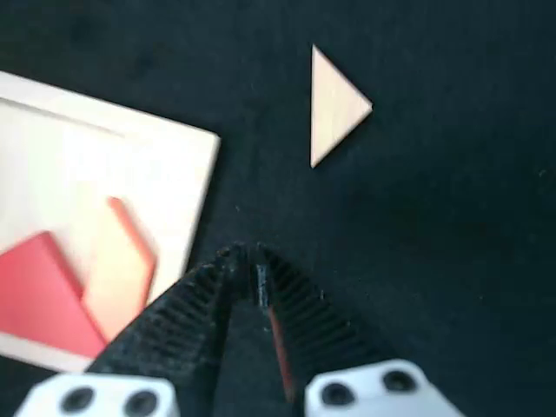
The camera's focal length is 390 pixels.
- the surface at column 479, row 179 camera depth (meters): 0.172
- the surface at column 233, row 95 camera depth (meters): 0.168
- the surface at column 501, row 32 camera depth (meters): 0.164
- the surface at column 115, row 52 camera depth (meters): 0.167
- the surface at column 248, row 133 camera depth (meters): 0.170
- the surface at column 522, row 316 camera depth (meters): 0.179
